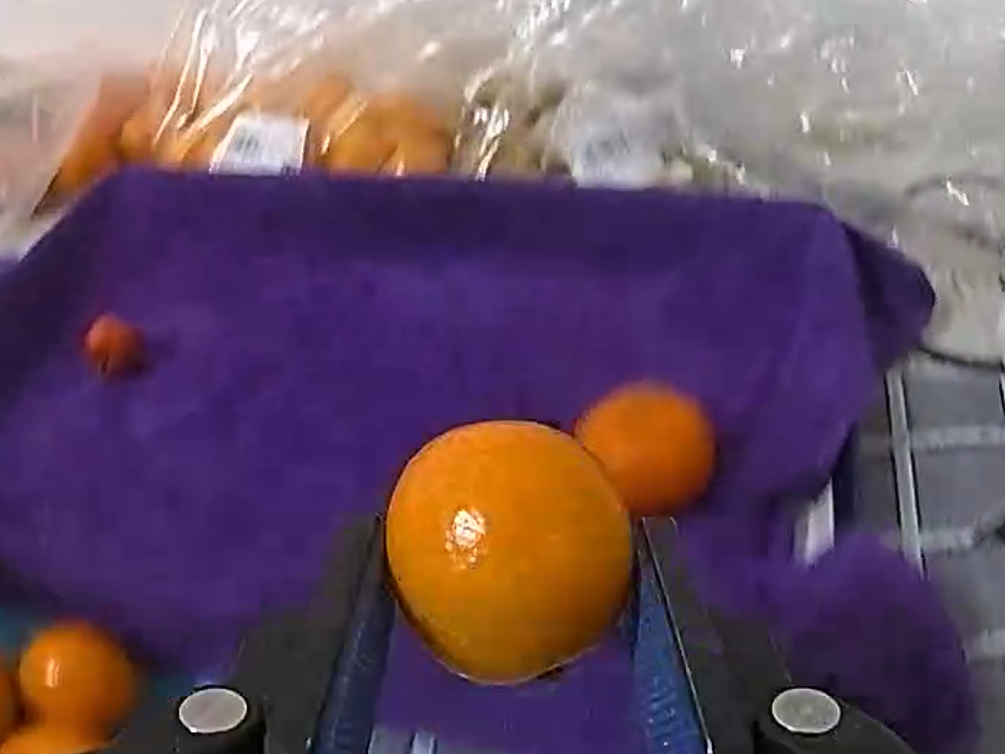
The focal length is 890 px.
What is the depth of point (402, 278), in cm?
35.8
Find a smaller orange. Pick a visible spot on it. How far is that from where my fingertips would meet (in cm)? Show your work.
Where the fingertips would meet: at (515, 561), depth ≈ 12.9 cm
Smaller orange: at (647, 431), depth ≈ 24.3 cm
Ahead = object depth − fingertip depth = 24.3 − 12.9 = 11.4 cm
Right of the fingertips ≈ 3.7 cm
Down from the fingertips ≈ -0.5 cm
Total distance = √(ahead² + right² + down²) = √(11.4² + 3.7² + (-0.5)²) = 12.0 cm
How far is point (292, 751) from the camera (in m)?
0.073
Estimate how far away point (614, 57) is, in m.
0.395
